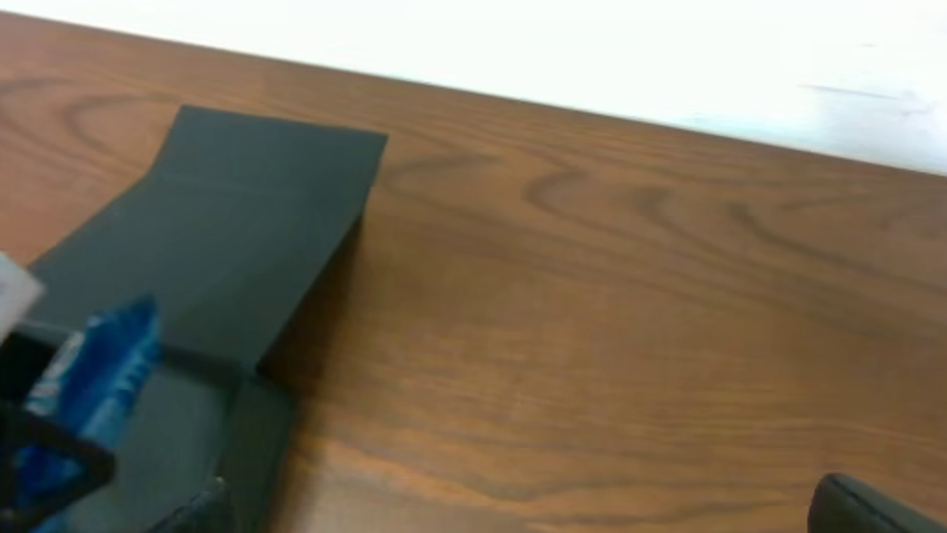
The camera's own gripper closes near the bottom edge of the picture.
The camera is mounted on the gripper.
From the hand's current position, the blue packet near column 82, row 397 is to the left.
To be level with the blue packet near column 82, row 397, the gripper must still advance 0.184 m.
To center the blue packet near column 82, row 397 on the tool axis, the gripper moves 0.227 m left and 0.099 m down.
